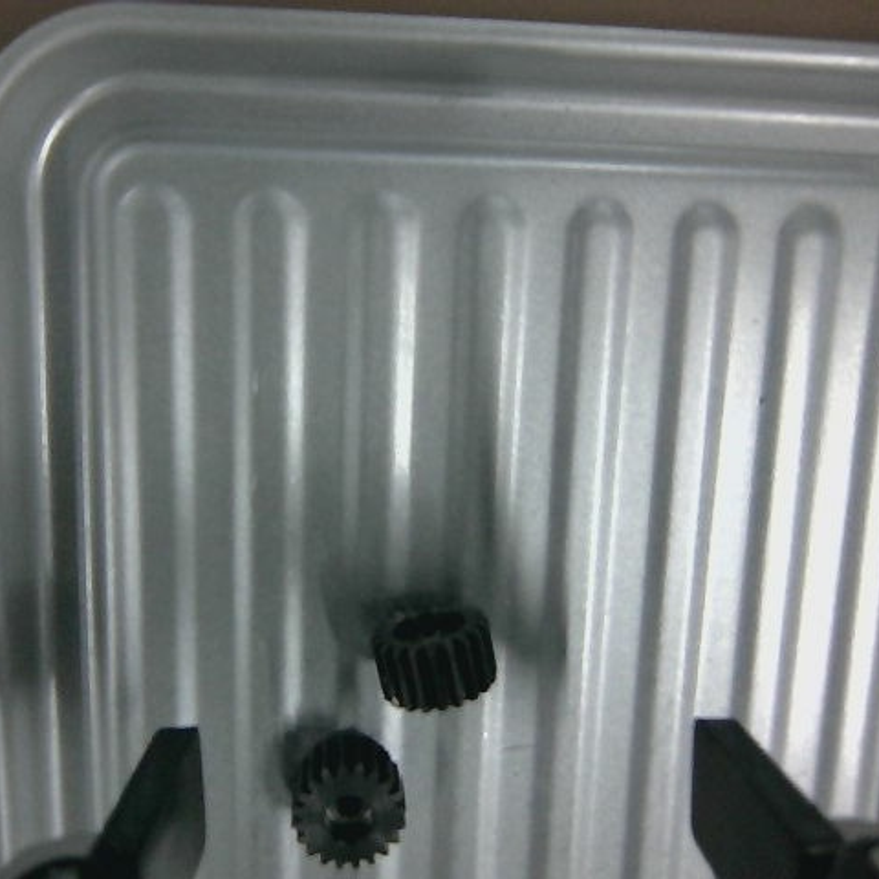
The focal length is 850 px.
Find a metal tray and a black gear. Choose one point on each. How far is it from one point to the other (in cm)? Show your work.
Metal tray: at (815, 365), depth ≈ 17.0 cm
Black gear: at (429, 656), depth ≈ 15.4 cm
Gap across the image ≈ 9.5 cm
Depth gap = 17.0 − 15.4 = 1.6 cm
Distance = √(gap across the image² + depth gap²) = √(9.5² + 1.6²) = 9.6 cm
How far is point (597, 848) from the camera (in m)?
0.183
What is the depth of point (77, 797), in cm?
17.0
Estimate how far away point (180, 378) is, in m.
0.160
